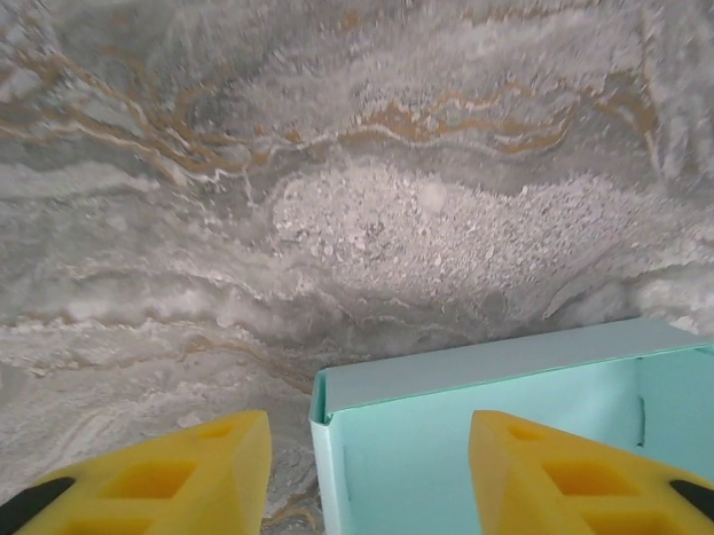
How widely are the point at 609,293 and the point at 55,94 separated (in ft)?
0.782

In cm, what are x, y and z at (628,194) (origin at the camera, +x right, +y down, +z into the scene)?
(11.8, -3.2, 19.3)

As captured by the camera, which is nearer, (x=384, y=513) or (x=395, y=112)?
(x=395, y=112)

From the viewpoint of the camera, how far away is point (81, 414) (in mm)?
184

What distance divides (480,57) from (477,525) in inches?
8.21

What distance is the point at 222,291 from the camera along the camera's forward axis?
18.2cm

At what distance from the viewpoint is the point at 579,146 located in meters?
0.187

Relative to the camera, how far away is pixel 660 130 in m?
0.189

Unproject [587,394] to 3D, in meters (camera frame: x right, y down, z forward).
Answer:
(0.106, 0.059, 0.205)

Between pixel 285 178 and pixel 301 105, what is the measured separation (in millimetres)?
28

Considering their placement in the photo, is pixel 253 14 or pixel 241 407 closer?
pixel 253 14

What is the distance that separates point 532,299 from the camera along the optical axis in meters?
0.196

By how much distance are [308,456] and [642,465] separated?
0.156 meters

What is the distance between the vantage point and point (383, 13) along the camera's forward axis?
0.559ft

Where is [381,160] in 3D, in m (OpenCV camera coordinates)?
(0.010, -0.043, 0.180)

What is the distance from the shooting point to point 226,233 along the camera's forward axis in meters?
0.178

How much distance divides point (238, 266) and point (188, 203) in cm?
3.1

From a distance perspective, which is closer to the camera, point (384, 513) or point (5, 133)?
point (5, 133)

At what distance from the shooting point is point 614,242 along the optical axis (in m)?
0.196

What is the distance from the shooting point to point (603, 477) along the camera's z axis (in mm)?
67

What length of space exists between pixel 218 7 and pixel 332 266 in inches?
4.16
